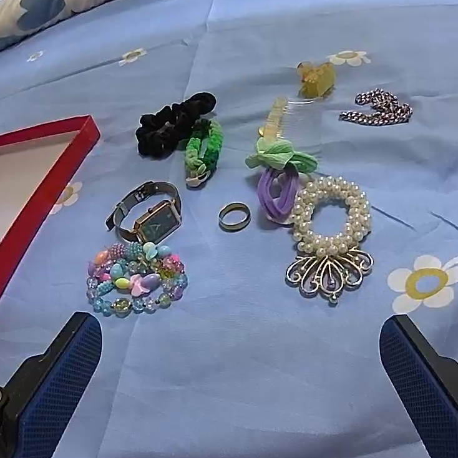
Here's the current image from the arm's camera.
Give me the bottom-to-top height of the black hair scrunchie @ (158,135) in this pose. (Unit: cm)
2.4 centimetres
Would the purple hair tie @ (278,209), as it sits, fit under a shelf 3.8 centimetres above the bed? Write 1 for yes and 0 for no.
1
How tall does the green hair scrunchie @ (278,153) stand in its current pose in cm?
3.1 centimetres
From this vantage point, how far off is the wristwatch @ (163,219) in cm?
28.0 centimetres
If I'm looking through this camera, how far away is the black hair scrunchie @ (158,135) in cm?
35.5 centimetres
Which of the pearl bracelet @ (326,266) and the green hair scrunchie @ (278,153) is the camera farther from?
the green hair scrunchie
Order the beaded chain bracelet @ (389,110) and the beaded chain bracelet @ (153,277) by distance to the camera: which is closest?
the beaded chain bracelet @ (153,277)
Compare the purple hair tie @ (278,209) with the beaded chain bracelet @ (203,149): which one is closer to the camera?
the purple hair tie
